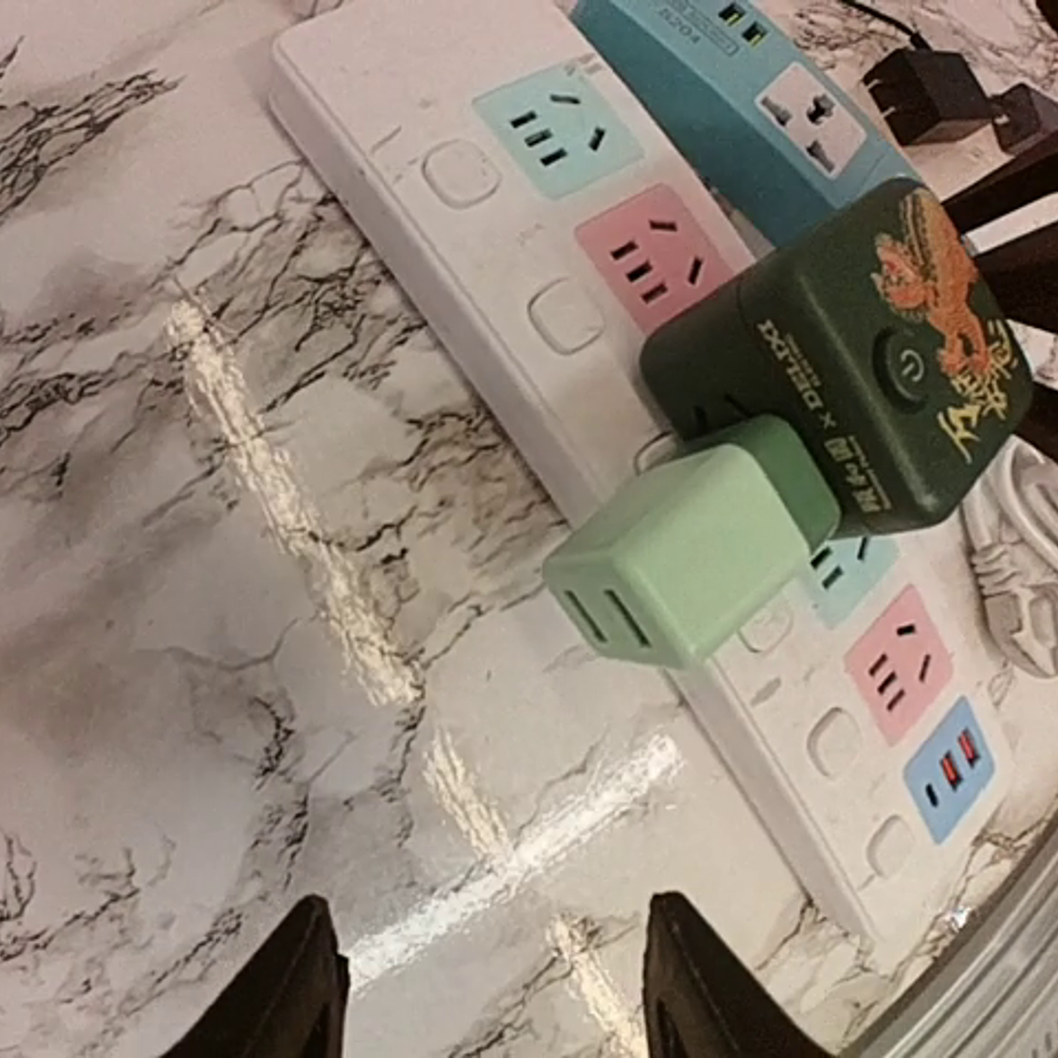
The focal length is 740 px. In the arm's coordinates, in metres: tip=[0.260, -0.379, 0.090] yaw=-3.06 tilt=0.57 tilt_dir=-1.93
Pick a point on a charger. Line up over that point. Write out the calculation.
Charger: pixel (695, 545)
Spot straight below the gripper: (403, 788)
Offset right in the image ≈ 0.037 m
Offset up in the image ≈ 0.053 m
Image right, in the arm's axes = (cos(yaw), sin(yaw)) = (cos(-3.06), sin(-3.06)) = (-0.997, -0.082)
Image up, in the arm's axes = (-sin(yaw), cos(yaw)) = (0.082, -0.997)
Move = offset right × image right + offset up × image up = 0.037 × (-0.997, -0.082) + 0.053 × (0.082, -0.997) = (-0.033, -0.056) m
Goal = tip + move = (0.260, -0.379) + (-0.033, -0.056) = (0.227, -0.435) m
Distance to move = √((-0.033)² + (-0.056)²) = 0.065 m
Lined up to begin with (within 0.02 m)? 0.065 ≥ 0.02, so no
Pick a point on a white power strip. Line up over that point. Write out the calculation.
White power strip: pixel (527, 203)
Spot straight below the gripper: (403, 788)
Offset right in the image ≈ 0.025 m
Offset up in the image ≈ 0.136 m
Image right, in the arm's axes = (cos(yaw), sin(yaw)) = (cos(-3.06), sin(-3.06)) = (-0.997, -0.082)
Image up, in the arm's axes = (-sin(yaw), cos(yaw)) = (0.082, -0.997)
Move = offset right × image right + offset up × image up = 0.025 × (-0.997, -0.082) + 0.136 × (0.082, -0.997) = (-0.014, -0.138) m
Goal = tip + move = (0.260, -0.379) + (-0.014, -0.138) = (0.246, -0.517) m
Distance to move = √((-0.014)² + (-0.138)²) = 0.139 m
Lined up to begin with (within 0.02 m)? 0.139 ≥ 0.02, so no
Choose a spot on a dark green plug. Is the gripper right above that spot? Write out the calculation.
Dark green plug: pixel (865, 336)
Spot straight below the gripper: (403, 788)
Offset right in the image ≈ 0.065 m
Offset up in the image ≈ 0.087 m
Image right, in the arm's axes = (cos(yaw), sin(yaw)) = (cos(-3.06), sin(-3.06)) = (-0.997, -0.082)
Image up, in the arm's axes = (-sin(yaw), cos(yaw)) = (0.082, -0.997)
Move = offset right × image right + offset up × image up = 0.065 × (-0.997, -0.082) + 0.087 × (0.082, -0.997) = (-0.058, -0.092) m
Goal = tip + move = (0.260, -0.379) + (-0.058, -0.092) = (0.202, -0.471) m
Distance to move = √((-0.058)² + (-0.092)²) = 0.109 m
Lined up (within 0.02 m)? 0.109 ≥ 0.02, so no
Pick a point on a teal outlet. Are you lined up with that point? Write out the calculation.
Teal outlet: pixel (552, 120)
Spot straight below the gripper: (403, 788)
Offset right in the image ≈ 0.033 m
Offset up in the image ≈ 0.163 m
Image right, in the arm's axes = (cos(yaw), sin(yaw)) = (cos(-3.06), sin(-3.06)) = (-0.997, -0.082)
Image up, in the arm's axes = (-sin(yaw), cos(yaw)) = (0.082, -0.997)
Move = offset right × image right + offset up × image up = 0.033 × (-0.997, -0.082) + 0.163 × (0.082, -0.997) = (-0.020, -0.165) m
Goal = tip + move = (0.260, -0.379) + (-0.020, -0.165) = (0.240, -0.544) m
Distance to move = √((-0.020)² + (-0.165)²) = 0.166 m
Lined up (within 0.02 m)? 0.166 ≥ 0.02, so no
